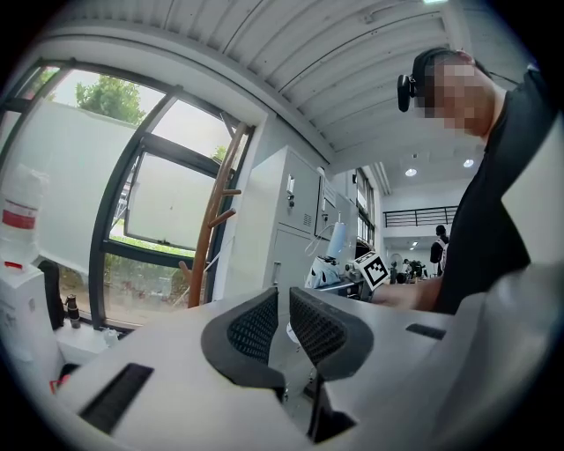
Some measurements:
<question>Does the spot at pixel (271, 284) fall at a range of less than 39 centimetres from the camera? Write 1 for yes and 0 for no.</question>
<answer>0</answer>
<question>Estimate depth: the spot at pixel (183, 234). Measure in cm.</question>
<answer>About 118.9 centimetres from the camera.</answer>
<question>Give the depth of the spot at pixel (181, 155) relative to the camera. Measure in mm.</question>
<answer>The camera is 921 millimetres from the spot at pixel (181, 155).</answer>
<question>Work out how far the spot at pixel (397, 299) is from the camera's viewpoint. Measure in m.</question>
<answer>Estimated at 0.242 metres.</answer>
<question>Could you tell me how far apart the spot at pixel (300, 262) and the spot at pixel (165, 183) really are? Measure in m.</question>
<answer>Looks like 1.359 metres.</answer>
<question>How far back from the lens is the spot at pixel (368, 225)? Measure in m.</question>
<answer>Maybe 5.141 metres.</answer>
